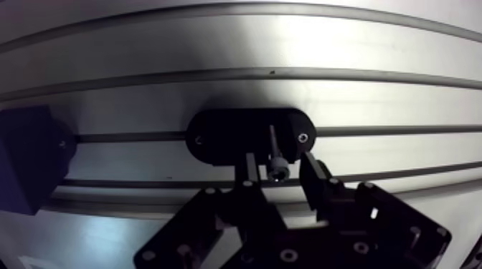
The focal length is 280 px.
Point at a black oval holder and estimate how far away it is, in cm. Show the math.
Position in the image: (228, 136)
Opposite edges: (185, 138), (316, 135)
Apparent size = sqrt((316 - 185)^2 + (138 - 135)^2) = 131 px
Actual size: about 10.5 cm
Distance from the camera = focal length * actual size / apparent size = 280 * 10.5 / 131 = 22.4 cm
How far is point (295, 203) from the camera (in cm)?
25.5
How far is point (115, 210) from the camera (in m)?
0.256
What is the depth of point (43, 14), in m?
0.177
